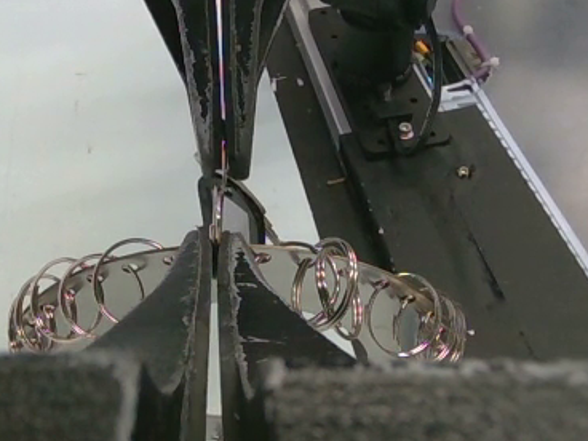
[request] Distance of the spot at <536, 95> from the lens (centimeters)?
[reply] About 53.8 cm
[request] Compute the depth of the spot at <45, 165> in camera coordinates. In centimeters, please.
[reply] About 49.0 cm
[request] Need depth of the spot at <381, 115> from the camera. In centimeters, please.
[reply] About 50.5 cm
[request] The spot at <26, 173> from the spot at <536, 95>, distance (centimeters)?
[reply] About 42.6 cm
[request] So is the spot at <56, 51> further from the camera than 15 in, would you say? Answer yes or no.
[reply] Yes
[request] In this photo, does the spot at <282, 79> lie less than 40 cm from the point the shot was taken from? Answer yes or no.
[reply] No
